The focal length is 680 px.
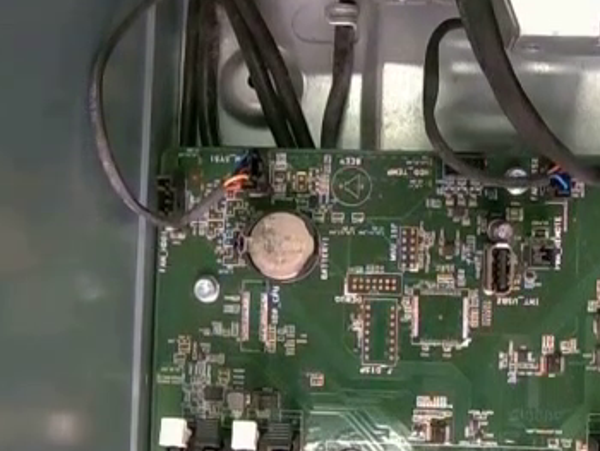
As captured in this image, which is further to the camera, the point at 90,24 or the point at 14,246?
the point at 90,24

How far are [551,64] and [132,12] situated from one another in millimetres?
128

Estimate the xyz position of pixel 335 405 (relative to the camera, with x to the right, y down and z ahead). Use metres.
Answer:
(0.011, 0.055, 0.207)

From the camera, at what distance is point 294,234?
20.6 cm

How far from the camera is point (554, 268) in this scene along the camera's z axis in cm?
19.7

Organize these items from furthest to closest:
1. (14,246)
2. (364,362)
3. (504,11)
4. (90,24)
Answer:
1. (364,362)
2. (90,24)
3. (14,246)
4. (504,11)

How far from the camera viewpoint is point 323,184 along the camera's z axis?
21.1 centimetres

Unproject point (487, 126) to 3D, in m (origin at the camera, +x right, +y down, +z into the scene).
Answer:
(0.061, -0.033, 0.216)

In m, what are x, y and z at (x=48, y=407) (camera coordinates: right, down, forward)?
(-0.058, 0.042, 0.166)

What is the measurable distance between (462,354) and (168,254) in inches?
3.77

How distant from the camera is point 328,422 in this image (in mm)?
207

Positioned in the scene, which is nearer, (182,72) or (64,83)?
(64,83)

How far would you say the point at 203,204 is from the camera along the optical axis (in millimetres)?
202

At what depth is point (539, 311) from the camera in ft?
0.648

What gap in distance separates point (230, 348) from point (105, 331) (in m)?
0.039

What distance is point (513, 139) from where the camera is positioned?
0.701 ft

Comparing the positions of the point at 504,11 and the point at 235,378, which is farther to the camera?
the point at 235,378

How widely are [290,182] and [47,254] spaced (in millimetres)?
76

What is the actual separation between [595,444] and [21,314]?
0.159 metres

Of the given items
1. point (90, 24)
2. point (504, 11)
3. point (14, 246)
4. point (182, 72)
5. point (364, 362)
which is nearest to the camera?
point (504, 11)

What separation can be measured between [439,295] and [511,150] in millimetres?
52

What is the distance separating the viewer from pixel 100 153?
0.596 ft

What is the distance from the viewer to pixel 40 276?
0.162 m
